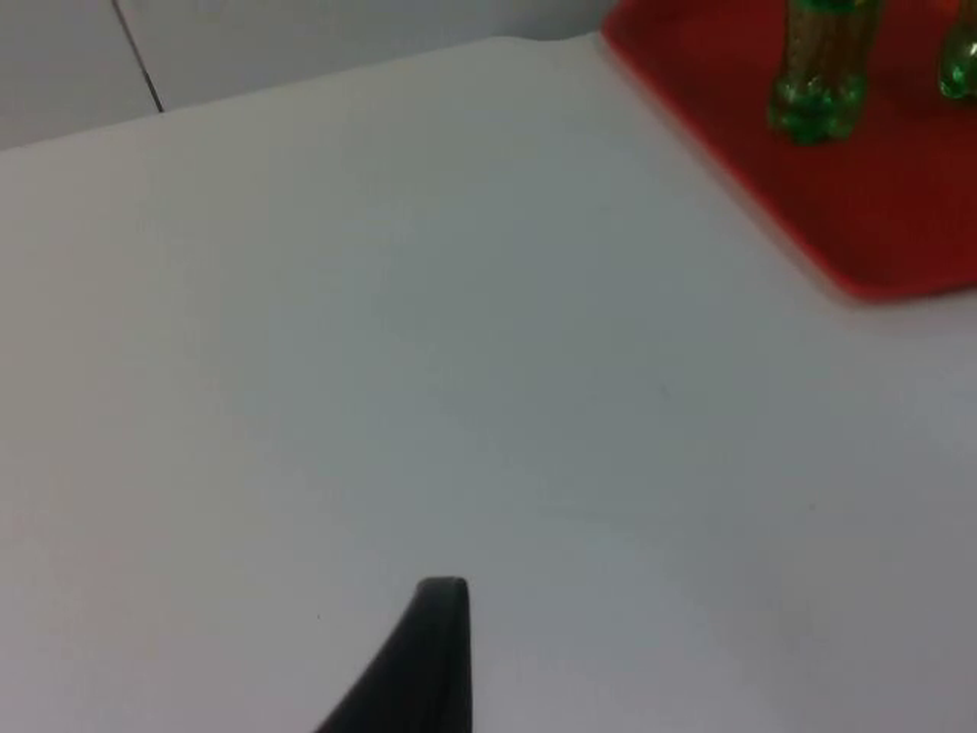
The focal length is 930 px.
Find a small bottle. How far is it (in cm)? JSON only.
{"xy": [819, 84], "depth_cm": 59.5}
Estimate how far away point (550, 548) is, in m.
0.449
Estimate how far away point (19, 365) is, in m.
0.561
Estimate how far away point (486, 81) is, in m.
0.715
